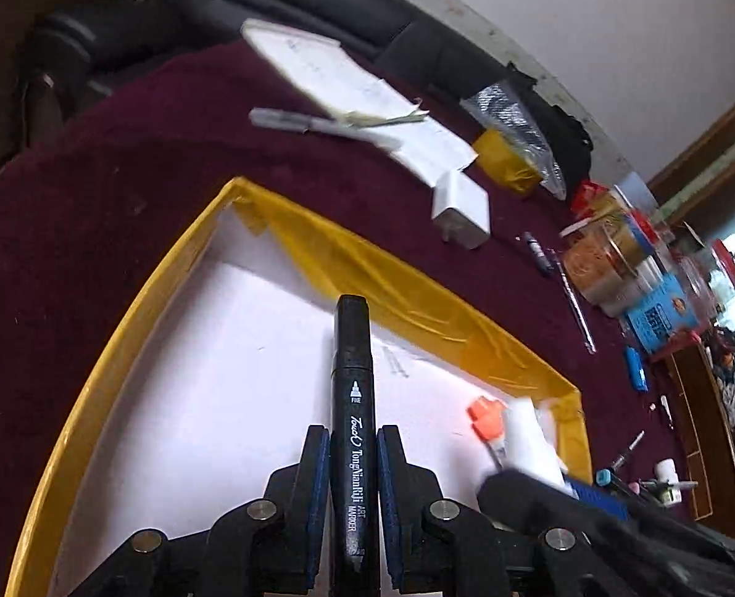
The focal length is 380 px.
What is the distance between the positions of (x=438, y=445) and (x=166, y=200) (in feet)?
0.576

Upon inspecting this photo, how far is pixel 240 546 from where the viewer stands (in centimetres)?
5.8

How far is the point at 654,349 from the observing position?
45.9cm

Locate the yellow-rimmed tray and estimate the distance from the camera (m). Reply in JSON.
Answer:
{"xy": [124, 342], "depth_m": 0.089}

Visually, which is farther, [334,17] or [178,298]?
[334,17]

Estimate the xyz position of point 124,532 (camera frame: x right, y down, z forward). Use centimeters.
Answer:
(-7.4, 6.9, 8.2)

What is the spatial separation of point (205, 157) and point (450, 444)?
0.666ft

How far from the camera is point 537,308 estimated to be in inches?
13.07

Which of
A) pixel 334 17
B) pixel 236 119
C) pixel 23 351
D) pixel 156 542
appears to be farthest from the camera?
pixel 334 17

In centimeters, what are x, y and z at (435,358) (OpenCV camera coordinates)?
(3.6, 3.1, 19.6)

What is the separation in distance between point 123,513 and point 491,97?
1.444 m

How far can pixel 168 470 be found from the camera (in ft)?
0.335

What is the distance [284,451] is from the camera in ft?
0.423

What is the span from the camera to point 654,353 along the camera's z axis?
51.3cm

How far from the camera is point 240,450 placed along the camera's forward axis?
121 millimetres

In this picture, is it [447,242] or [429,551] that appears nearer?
[429,551]

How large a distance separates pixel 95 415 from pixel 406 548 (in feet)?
0.285

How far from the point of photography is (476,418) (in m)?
0.190

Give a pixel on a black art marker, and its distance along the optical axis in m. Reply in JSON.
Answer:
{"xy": [353, 404], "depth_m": 0.116}
